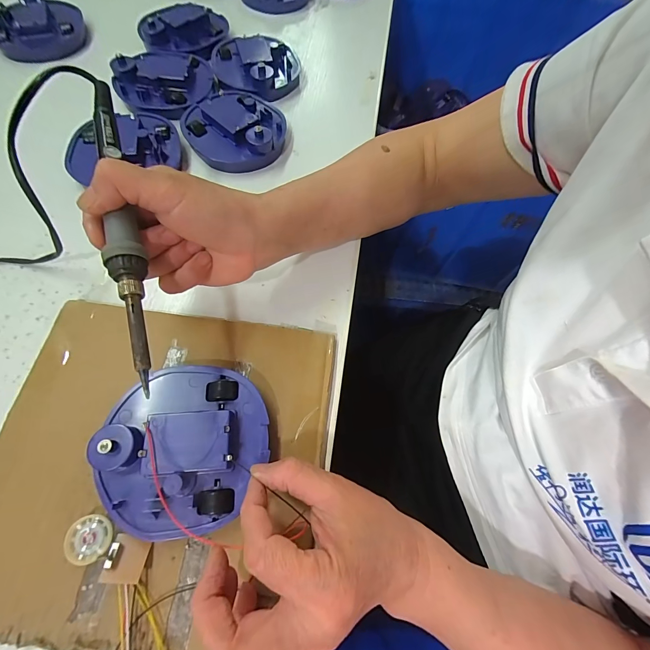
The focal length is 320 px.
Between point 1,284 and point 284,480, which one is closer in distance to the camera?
point 284,480

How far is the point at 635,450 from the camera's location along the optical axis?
0.16m

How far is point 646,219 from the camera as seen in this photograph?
0.18 metres

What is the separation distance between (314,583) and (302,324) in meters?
0.18

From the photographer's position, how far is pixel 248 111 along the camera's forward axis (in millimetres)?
338

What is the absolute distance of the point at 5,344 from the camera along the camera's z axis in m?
0.25

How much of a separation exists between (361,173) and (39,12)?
0.46 metres

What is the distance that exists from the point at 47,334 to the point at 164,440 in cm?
14.8

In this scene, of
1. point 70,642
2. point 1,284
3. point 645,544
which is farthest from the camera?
point 1,284

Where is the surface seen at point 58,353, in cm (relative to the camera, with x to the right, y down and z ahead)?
(-21.0, 2.3, 24.8)

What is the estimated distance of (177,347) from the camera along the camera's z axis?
0.832 feet

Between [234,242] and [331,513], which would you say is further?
[234,242]

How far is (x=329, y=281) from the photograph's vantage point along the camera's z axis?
0.30 m

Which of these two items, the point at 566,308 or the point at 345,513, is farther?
the point at 566,308

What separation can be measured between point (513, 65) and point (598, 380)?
37.49 inches

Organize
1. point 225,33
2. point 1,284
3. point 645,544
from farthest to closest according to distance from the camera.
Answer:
point 225,33 > point 1,284 > point 645,544

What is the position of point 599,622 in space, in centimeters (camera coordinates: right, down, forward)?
(18.7, 20.3, 21.5)

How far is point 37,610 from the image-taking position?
0.19 meters

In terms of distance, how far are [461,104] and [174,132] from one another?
786mm

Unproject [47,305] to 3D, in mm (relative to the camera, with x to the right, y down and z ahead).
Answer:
(-235, -16, 266)

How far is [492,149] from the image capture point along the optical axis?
27.1 centimetres

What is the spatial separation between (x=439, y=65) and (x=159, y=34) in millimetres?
627

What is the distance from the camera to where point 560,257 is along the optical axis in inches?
8.11
